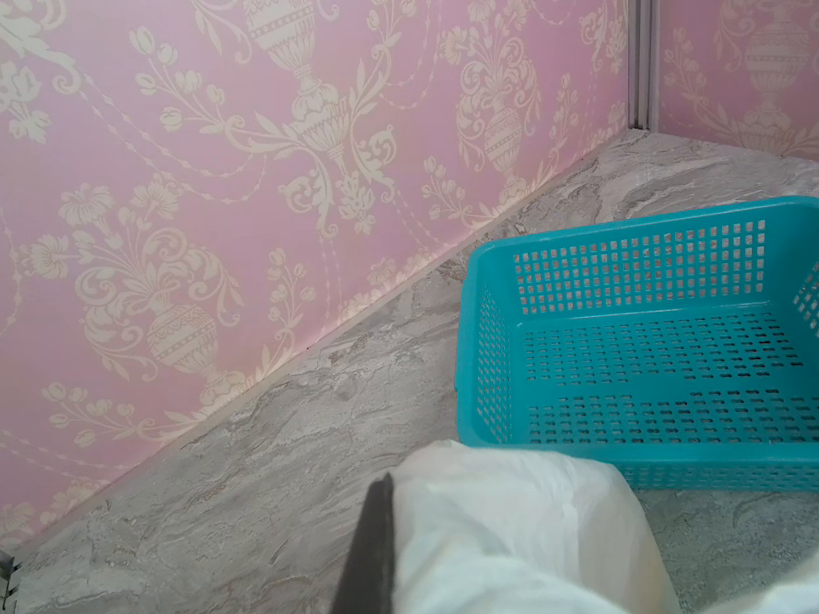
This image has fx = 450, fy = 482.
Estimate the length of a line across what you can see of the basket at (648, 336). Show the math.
True size: about 25.8 cm
Edges: (696, 488), (700, 210)
Size in the image = sqrt((700 - 696)^2 + (488 - 210)^2) = 278 px
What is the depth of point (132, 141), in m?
0.49
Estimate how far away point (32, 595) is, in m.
0.49
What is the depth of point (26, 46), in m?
0.42
